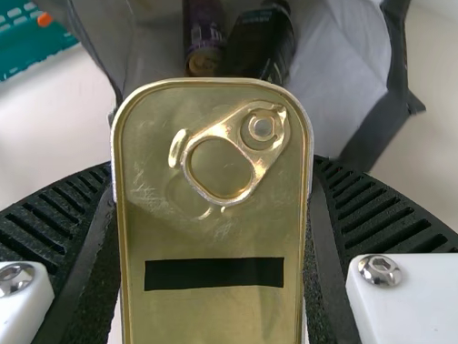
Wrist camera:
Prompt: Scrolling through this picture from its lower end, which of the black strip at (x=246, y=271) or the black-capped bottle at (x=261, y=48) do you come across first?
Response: the black strip

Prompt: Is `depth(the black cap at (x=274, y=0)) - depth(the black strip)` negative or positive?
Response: positive

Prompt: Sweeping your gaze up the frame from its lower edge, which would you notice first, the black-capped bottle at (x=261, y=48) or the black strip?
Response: the black strip

